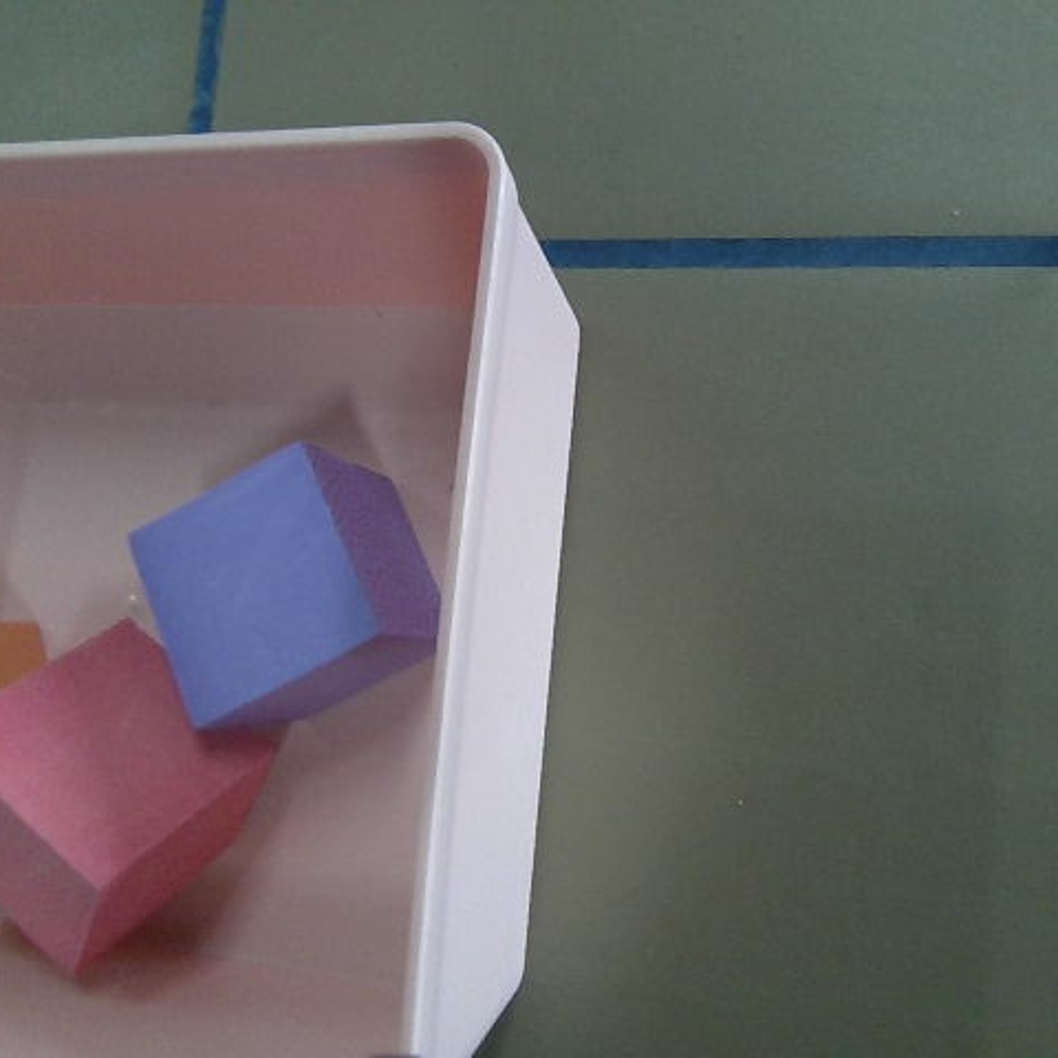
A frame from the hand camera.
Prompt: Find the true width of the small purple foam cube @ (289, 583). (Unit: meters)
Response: 0.081 m

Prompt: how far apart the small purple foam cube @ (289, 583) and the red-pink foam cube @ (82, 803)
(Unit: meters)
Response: 0.080 m

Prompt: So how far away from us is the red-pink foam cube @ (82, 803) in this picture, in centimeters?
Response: 27.5 cm

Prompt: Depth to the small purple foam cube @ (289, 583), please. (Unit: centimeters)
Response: 28.4 cm

